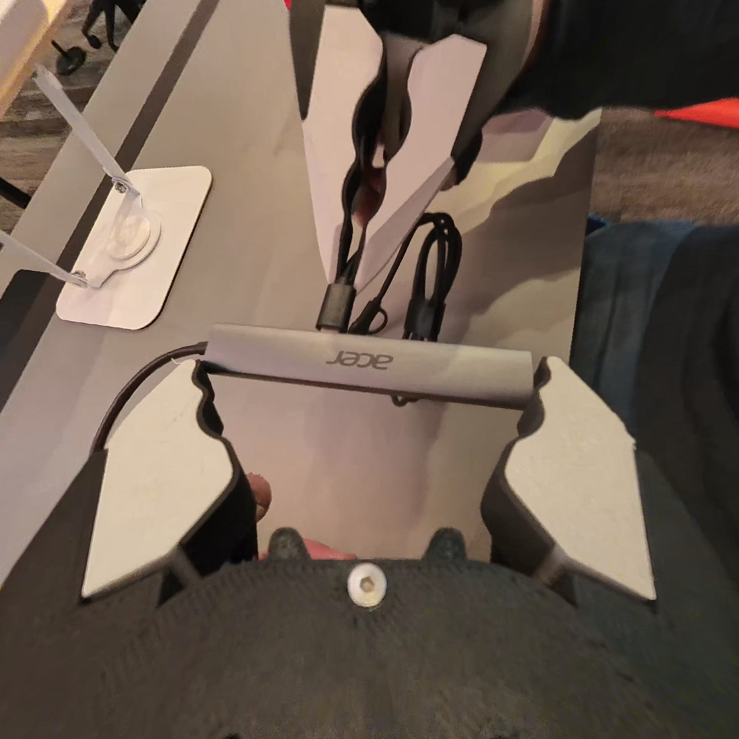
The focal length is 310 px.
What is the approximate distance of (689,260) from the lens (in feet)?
0.83

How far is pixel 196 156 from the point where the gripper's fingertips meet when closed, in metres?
0.45

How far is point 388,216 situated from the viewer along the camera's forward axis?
12.3 centimetres

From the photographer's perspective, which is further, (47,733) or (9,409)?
(9,409)

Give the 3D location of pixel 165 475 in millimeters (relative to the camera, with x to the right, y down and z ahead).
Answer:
(-46, 24, 71)

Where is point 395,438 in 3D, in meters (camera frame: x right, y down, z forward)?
(0.021, 0.055, 0.249)

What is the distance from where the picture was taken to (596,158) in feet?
3.41

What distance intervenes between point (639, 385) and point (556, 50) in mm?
226

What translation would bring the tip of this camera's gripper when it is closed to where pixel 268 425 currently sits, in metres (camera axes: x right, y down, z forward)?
(-0.091, 0.061, 0.136)

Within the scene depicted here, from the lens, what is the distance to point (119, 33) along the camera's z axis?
2.11 metres

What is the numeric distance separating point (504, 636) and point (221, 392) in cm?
30.4

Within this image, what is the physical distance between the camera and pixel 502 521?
68 mm

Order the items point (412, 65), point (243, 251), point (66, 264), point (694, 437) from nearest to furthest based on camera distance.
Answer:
point (412, 65) < point (694, 437) < point (243, 251) < point (66, 264)

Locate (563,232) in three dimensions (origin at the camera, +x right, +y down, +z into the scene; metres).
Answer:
(0.164, -0.116, 0.262)

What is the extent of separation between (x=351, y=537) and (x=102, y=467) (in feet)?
0.66

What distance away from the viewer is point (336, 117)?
12.1cm

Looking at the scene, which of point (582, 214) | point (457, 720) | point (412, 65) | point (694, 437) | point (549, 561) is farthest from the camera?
point (582, 214)

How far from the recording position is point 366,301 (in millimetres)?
289

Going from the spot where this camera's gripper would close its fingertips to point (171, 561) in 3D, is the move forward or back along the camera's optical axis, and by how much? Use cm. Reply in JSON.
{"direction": "back", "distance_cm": 8.7}

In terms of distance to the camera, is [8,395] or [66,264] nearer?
[8,395]

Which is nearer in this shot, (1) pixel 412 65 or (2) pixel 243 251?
(1) pixel 412 65

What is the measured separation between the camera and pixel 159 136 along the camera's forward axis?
44.6cm

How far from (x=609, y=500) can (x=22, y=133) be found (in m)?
3.47

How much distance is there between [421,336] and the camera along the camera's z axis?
19.5cm

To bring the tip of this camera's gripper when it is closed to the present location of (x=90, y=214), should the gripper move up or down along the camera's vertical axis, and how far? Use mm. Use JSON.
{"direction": "up", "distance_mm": 206}

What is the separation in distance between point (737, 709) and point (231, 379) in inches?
12.62

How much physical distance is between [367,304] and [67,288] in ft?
1.32
